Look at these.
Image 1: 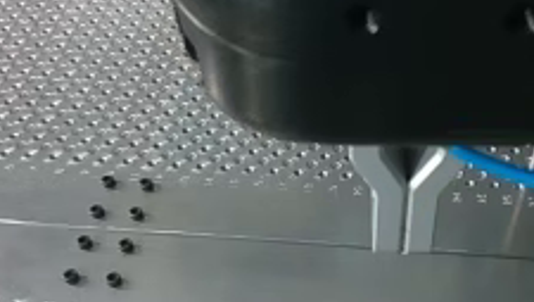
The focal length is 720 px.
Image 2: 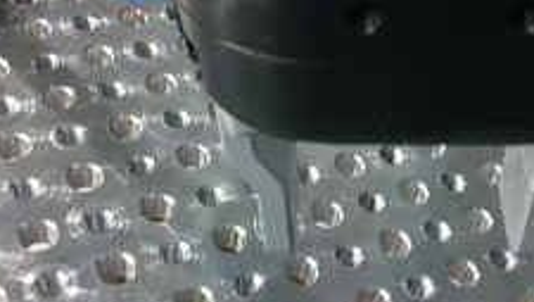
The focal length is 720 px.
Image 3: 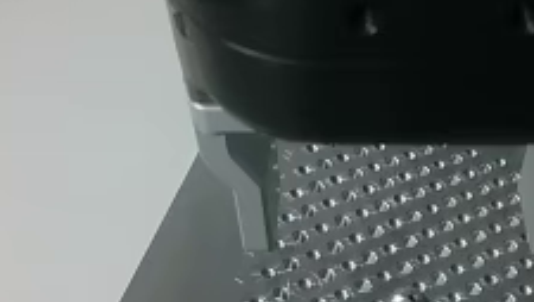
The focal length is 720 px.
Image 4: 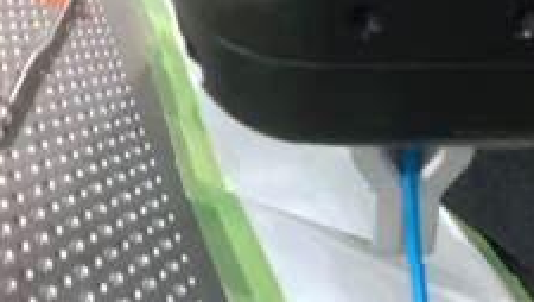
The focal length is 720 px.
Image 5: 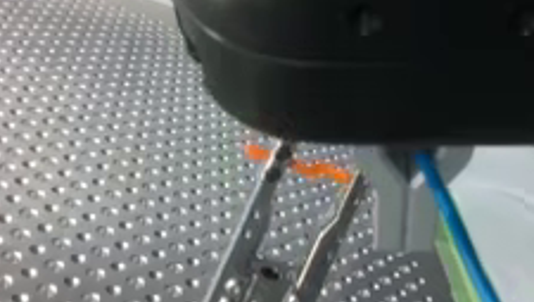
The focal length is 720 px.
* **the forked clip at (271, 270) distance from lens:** 21.7 cm
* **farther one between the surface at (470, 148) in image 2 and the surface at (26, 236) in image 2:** the surface at (470, 148) in image 2
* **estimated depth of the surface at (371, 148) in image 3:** 45.1 cm
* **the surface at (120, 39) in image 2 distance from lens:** 22.7 cm
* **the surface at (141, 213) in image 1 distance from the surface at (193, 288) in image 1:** 8.3 cm
